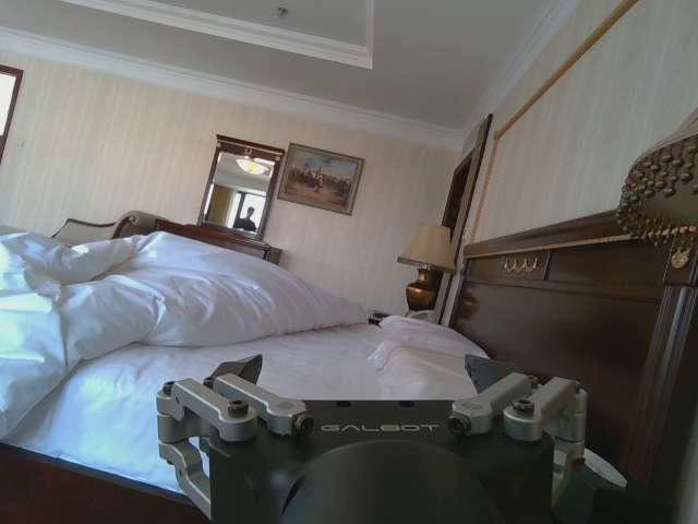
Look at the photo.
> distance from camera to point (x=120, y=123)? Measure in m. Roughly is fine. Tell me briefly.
Roughly 4.6 meters from the viewpoint.
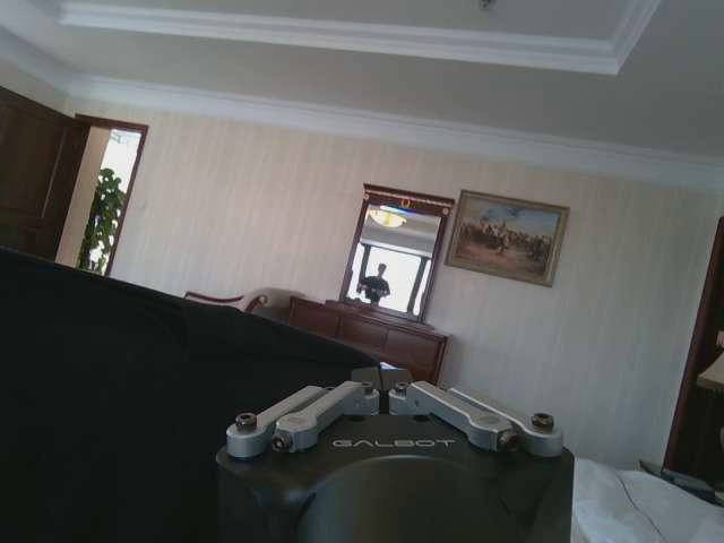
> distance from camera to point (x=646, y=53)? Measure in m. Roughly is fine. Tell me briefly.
Roughly 2.1 meters from the viewpoint.
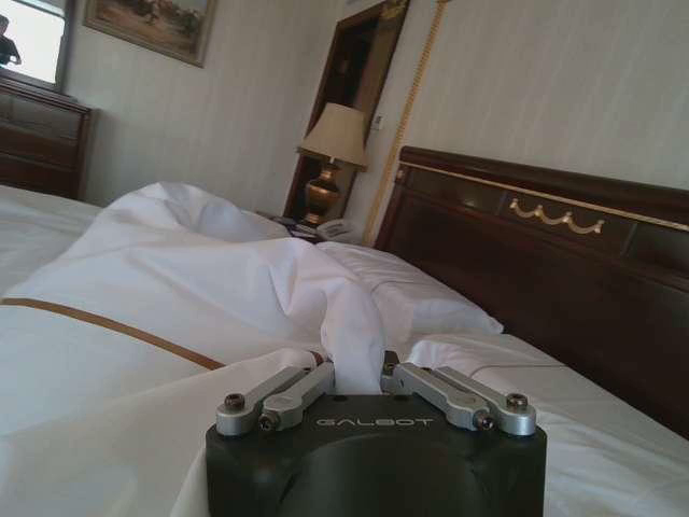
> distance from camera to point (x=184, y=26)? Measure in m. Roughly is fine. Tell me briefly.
Roughly 3.1 meters from the viewpoint.
